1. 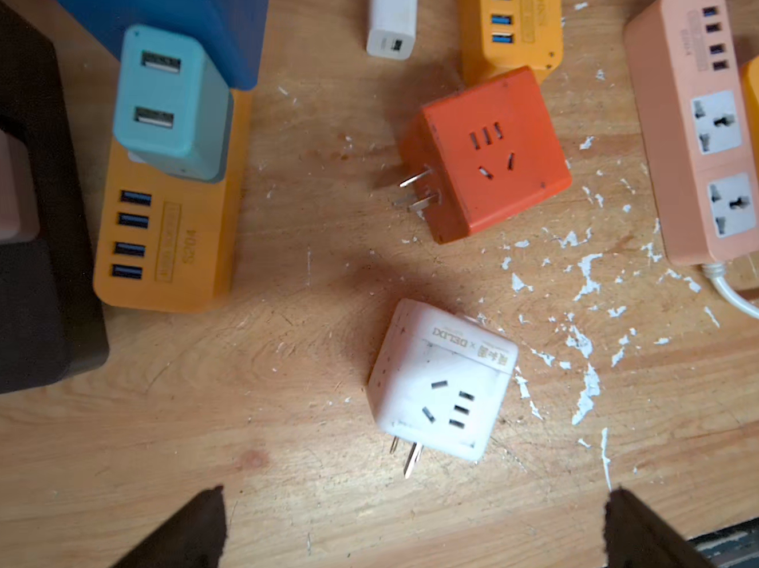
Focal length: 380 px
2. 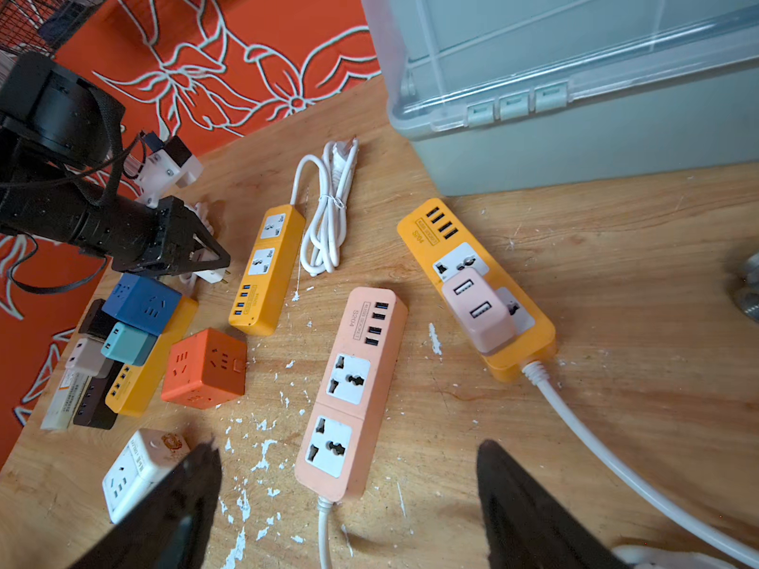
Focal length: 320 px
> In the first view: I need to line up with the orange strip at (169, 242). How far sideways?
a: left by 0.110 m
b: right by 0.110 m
a: left by 0.110 m
